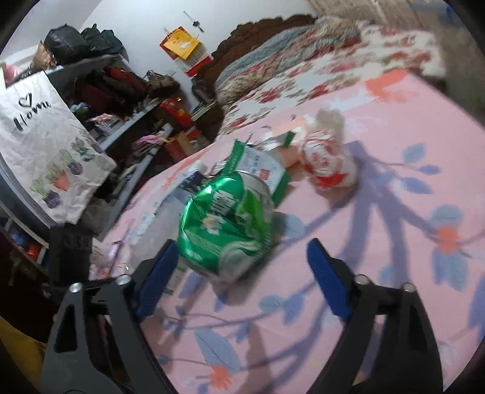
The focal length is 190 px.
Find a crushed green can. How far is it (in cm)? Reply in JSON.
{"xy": [224, 233], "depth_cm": 15.7}
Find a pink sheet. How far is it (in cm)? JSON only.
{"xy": [239, 348], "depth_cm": 12.9}
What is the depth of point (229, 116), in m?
1.01
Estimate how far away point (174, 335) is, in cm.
17.2
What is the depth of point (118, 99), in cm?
132.2
